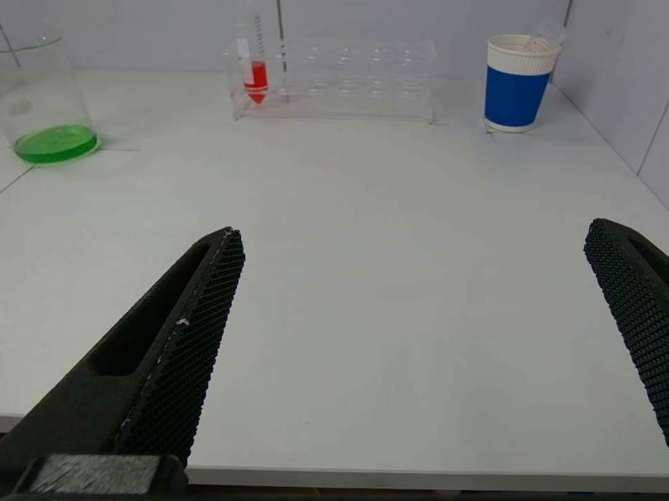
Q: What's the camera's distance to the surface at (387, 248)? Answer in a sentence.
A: The distance from the camera to the surface at (387, 248) is 345 mm.
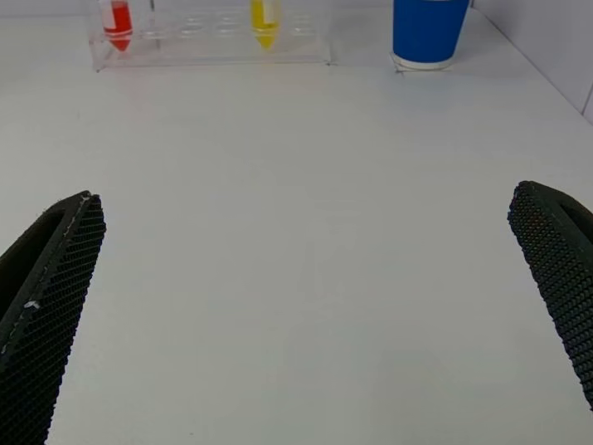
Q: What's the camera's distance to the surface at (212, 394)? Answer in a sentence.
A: The distance from the camera to the surface at (212, 394) is 240 mm.
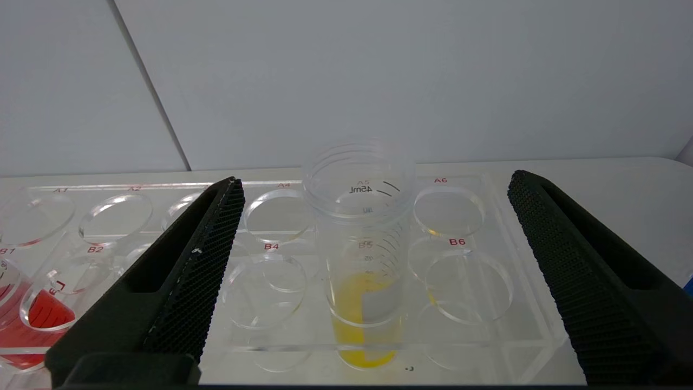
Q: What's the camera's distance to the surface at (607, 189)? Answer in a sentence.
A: The distance from the camera to the surface at (607, 189) is 258 mm.
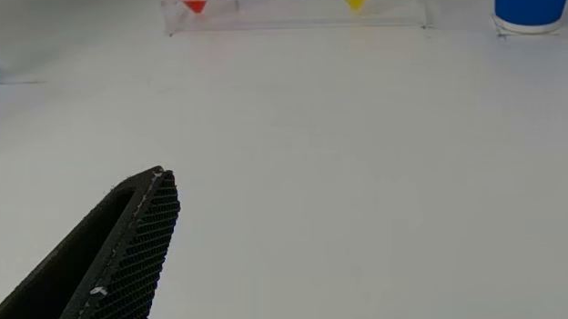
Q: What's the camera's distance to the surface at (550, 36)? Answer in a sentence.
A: The distance from the camera to the surface at (550, 36) is 496 mm.
